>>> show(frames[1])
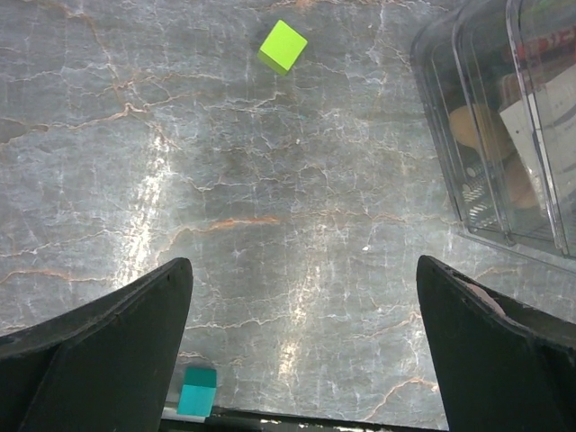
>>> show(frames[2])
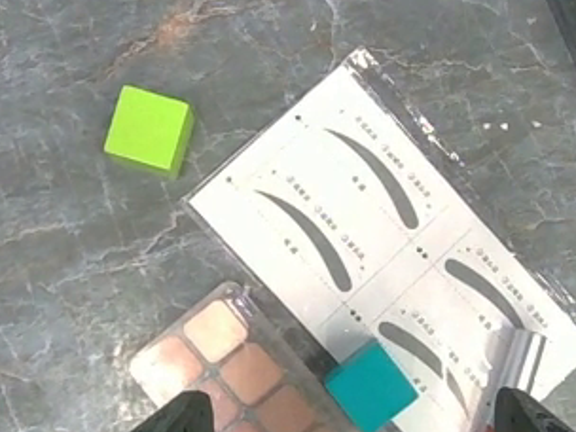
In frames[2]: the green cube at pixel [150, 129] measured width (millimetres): 28
